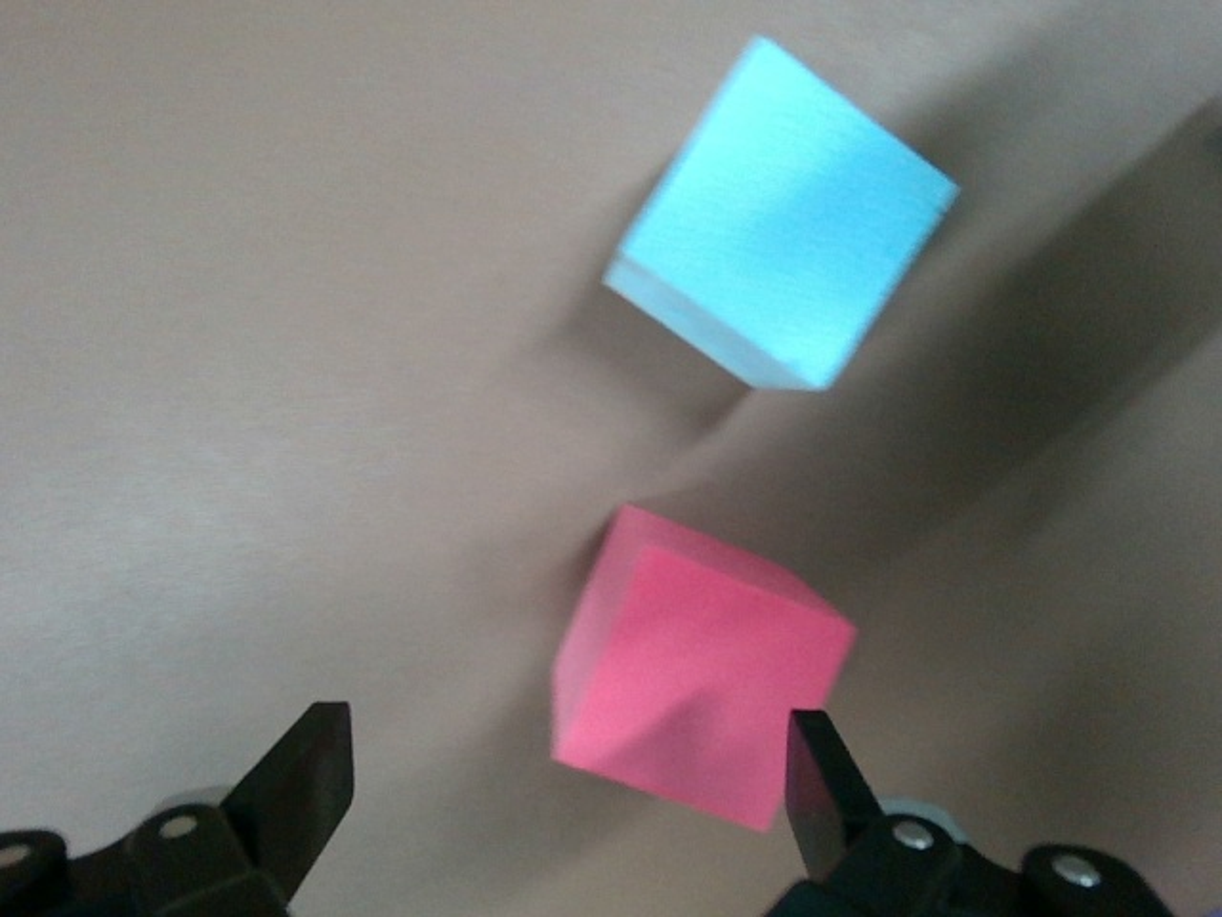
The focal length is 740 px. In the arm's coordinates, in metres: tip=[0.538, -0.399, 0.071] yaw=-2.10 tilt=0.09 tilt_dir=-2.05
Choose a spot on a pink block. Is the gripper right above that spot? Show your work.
Pink block: pixel (697, 640)
Going straight down, the gripper lands at: (568, 707)
Gap right in the image ≈ 0.032 m
Gap up in the image ≈ 0.016 m
Image right, in the arm's axes = (cos(yaw), sin(yaw)) = (cos(-2.10), sin(-2.10)) = (-0.505, -0.863)
Image up, in the arm's axes = (-sin(yaw), cos(yaw)) = (0.863, -0.505)
Move = gap right * image right + gap up * image up = 0.032 * (-0.505, -0.863) + 0.016 * (0.863, -0.505) = (-0.002, -0.036) m
New position = tip + move = (0.538, -0.399) + (-0.002, -0.036) = (0.536, -0.435) m
Distance to move = sqrt((-0.002)^2 + (-0.036)^2) = 0.036 m
Lined up (within 0.02 m)? 0.036 >= 0.02, so no
